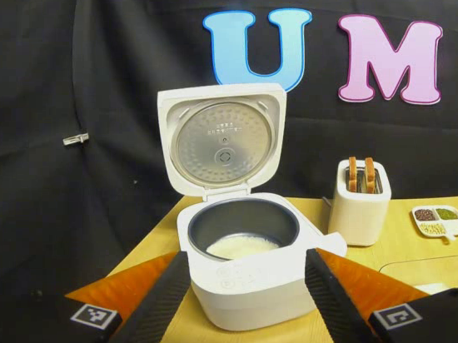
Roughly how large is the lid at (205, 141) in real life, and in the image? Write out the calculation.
True size ≈ 23.6 cm
Edges: (162, 144), (281, 137)
Size in the image = √((281 − 162)² + (144 − 137)²) = 119 px
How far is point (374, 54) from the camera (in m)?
0.704
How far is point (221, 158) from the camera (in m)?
0.527
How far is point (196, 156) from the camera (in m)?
0.505
